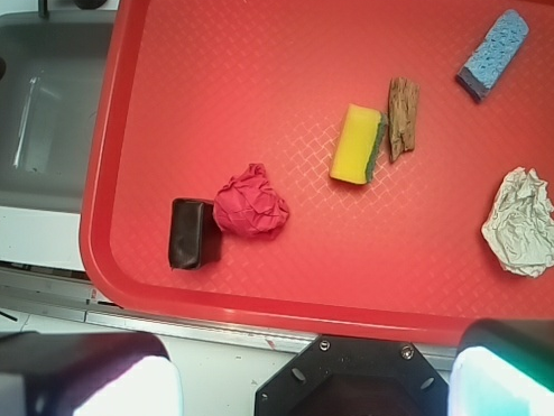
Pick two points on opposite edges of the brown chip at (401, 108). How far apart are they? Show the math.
True size ~ 5.9 cm
Opposite edges: (399, 155), (404, 77)
Size in the image = sqrt((404 - 399)**2 + (155 - 77)**2) = 78 px
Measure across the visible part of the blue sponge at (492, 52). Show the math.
True size ~ 2.6 cm
Opposite edges: (480, 43), (508, 64)
Size in the image = sqrt((508 - 480)**2 + (64 - 43)**2) = 35 px
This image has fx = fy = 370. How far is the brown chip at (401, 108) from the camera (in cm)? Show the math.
Distance from the camera = focal length * true size / size in the image = 370 * 5.9 / 78 = 28.0 cm
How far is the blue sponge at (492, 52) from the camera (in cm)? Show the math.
Distance from the camera = focal length * true size / size in the image = 370 * 2.6 / 35 = 27.5 cm
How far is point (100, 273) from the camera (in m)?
0.260
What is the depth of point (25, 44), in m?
0.321
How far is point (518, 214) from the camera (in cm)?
25.2
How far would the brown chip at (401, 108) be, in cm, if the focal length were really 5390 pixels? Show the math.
Distance from the camera = focal length * true size / size in the image = 5390 * 5.9 / 78 = 407.7 cm
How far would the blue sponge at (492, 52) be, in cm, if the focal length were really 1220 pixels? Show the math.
Distance from the camera = focal length * true size / size in the image = 1220 * 2.6 / 35 = 90.6 cm
